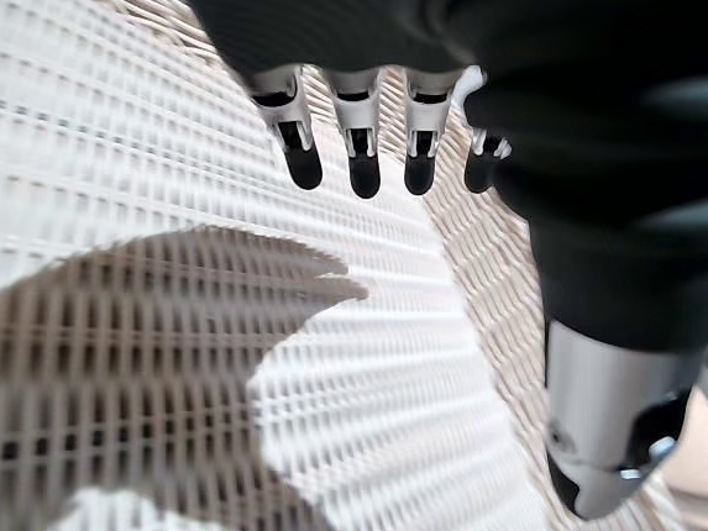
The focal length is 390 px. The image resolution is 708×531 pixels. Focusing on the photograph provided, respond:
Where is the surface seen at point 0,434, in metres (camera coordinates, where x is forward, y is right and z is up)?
(0.090, -0.082, -0.039)

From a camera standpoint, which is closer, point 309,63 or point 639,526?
point 309,63

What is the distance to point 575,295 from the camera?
59 mm

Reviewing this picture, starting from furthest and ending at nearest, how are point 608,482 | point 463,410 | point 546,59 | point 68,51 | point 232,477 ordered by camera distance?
point 463,410 → point 68,51 → point 232,477 → point 608,482 → point 546,59

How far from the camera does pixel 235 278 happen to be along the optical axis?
6.24 inches

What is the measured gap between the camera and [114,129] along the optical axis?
16.1 centimetres

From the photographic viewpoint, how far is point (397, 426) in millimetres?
172

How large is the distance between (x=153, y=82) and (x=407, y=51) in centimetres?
16.2

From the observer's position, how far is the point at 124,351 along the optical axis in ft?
0.384

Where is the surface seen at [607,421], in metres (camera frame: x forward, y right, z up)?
(0.066, 0.045, -0.028)

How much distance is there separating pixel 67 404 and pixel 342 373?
96 millimetres

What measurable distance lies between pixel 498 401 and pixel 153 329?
8.01 inches

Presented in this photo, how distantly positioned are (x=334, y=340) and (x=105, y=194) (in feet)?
0.337

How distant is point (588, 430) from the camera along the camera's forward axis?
0.069 meters

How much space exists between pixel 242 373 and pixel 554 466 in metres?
0.101

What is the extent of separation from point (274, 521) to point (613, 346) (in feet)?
0.366

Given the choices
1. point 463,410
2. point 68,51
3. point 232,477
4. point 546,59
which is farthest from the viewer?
point 463,410

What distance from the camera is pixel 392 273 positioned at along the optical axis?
237mm

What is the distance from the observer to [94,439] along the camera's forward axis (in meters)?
0.101

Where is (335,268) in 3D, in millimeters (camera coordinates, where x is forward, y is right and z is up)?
(204, -10, -2)

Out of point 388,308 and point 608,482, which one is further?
point 388,308

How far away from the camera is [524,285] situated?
0.271 m

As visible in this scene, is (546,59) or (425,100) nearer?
(546,59)
